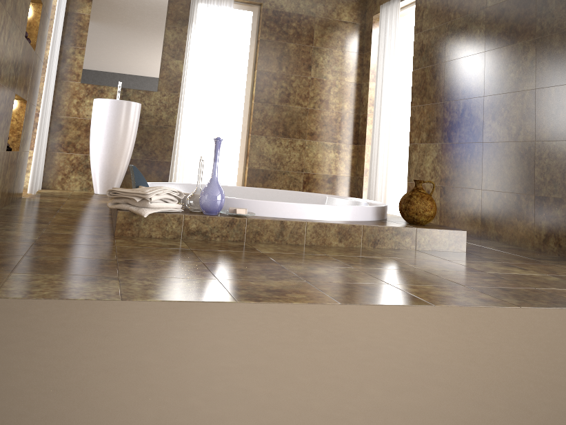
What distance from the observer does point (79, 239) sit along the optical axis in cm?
288

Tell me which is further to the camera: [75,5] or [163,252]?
[75,5]

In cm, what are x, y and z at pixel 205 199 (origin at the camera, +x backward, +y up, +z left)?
(-322, 7, 41)

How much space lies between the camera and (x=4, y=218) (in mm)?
3405

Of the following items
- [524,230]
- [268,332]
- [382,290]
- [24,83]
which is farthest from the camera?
[524,230]

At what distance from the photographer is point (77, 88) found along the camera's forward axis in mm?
5937

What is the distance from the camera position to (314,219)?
351 centimetres

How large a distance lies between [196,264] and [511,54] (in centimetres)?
300

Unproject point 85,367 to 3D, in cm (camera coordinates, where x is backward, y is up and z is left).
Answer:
(-126, -29, 38)

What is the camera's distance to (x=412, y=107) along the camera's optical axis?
565 cm

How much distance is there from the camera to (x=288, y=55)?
6524 millimetres

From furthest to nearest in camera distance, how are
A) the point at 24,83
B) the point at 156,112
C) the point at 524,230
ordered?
1. the point at 156,112
2. the point at 524,230
3. the point at 24,83

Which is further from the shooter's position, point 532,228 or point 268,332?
point 532,228

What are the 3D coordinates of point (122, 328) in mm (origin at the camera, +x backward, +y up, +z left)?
(-1535, -265, 382)

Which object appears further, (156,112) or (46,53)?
(156,112)

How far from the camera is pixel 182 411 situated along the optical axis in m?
1.10

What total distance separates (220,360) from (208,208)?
75.1 inches

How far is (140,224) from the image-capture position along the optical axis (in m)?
3.11

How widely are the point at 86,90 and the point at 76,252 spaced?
12.7 feet

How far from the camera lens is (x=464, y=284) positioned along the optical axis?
2551mm

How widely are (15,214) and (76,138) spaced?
8.23 ft

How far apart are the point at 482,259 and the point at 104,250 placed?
2001mm

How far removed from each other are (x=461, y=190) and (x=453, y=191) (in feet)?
0.35
